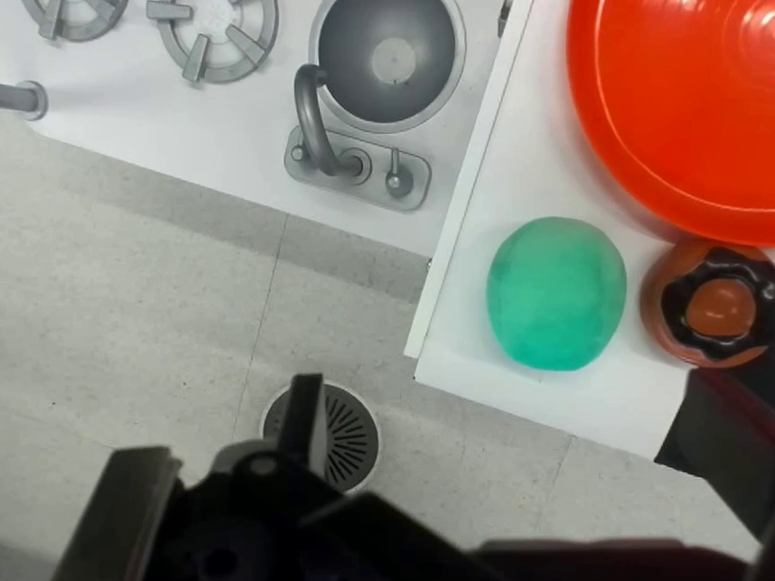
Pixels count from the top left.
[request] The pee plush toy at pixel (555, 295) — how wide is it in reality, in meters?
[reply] Approx. 0.060m.
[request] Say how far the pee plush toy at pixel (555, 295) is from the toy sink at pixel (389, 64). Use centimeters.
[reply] Approx. 51.6cm.
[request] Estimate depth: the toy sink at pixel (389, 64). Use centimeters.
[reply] Approx. 71.4cm.
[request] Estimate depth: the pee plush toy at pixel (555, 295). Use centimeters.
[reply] Approx. 27.8cm.
